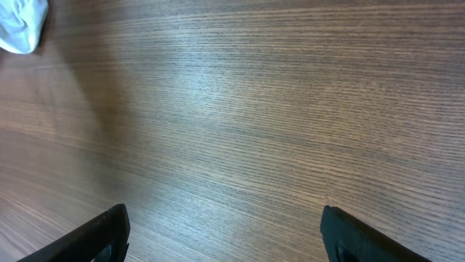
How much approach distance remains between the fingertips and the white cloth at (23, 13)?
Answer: 277 millimeters
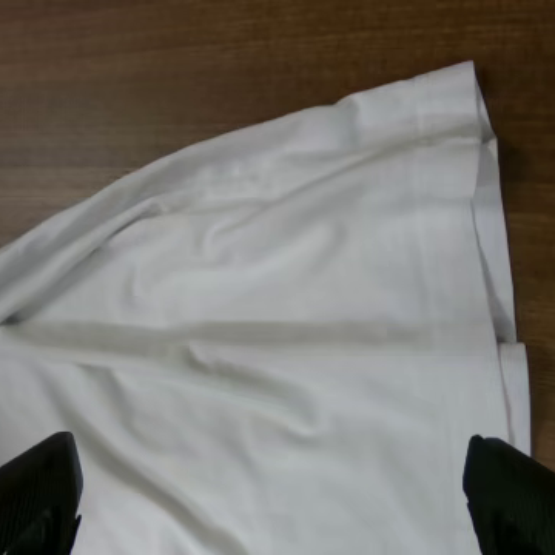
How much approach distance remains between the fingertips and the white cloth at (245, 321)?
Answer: 146 millimeters
